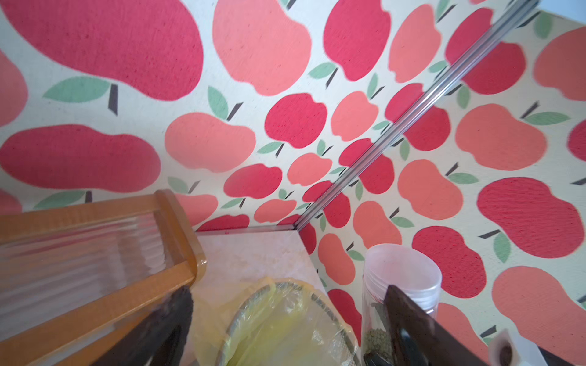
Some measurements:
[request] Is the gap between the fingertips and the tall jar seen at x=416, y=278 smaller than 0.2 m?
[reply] yes
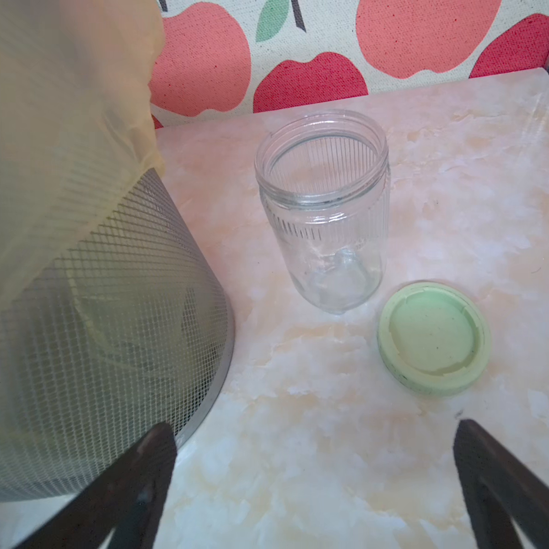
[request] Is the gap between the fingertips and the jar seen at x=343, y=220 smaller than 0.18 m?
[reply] yes
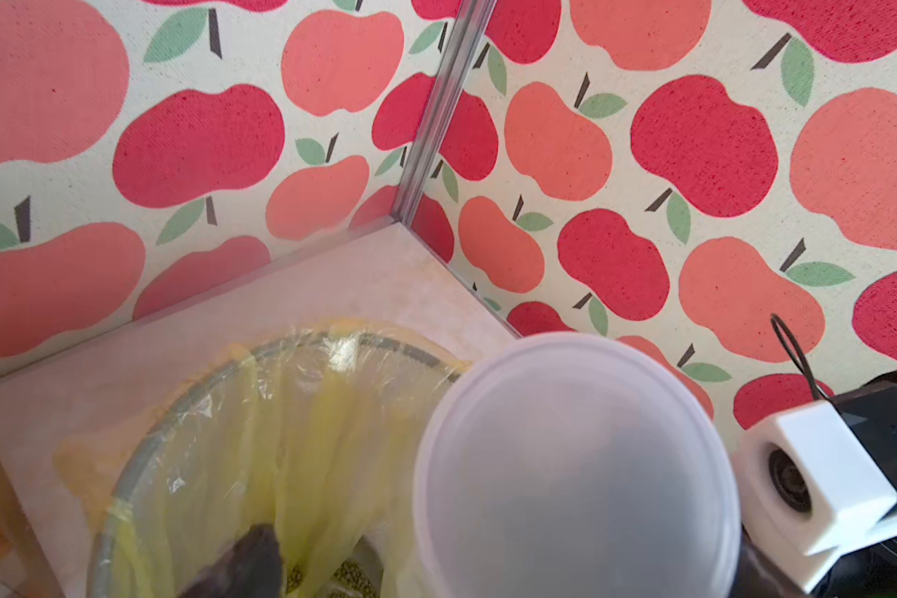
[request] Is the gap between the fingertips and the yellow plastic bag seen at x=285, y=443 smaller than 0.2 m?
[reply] no
